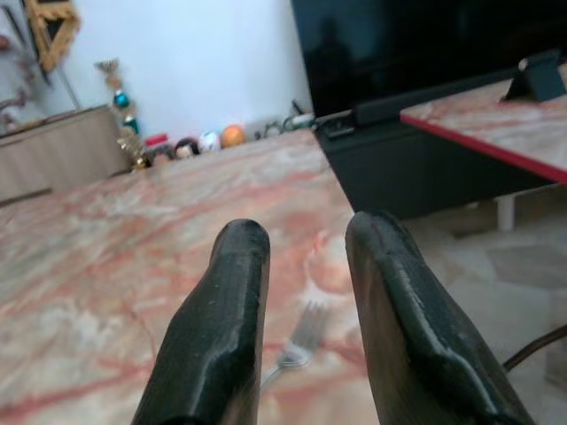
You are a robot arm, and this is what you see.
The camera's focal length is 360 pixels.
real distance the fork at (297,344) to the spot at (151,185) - 61.4 cm
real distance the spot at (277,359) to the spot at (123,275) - 26.0 cm
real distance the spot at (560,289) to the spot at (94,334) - 127.6 cm
